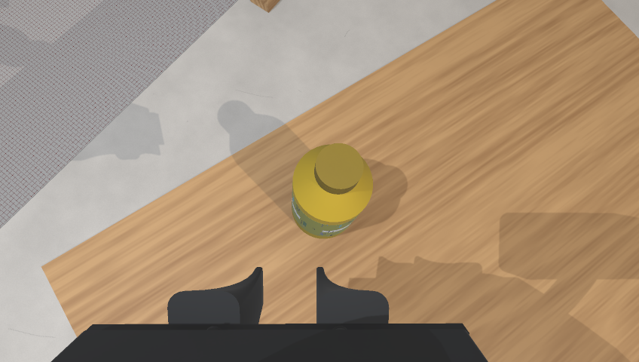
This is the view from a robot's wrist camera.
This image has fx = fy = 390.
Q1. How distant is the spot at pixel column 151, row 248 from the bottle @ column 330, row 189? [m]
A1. roughly 0.184m

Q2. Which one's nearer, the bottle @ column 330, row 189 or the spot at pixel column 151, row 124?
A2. The bottle @ column 330, row 189 is nearer the lens.

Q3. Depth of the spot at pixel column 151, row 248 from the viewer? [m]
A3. 0.335m or so.

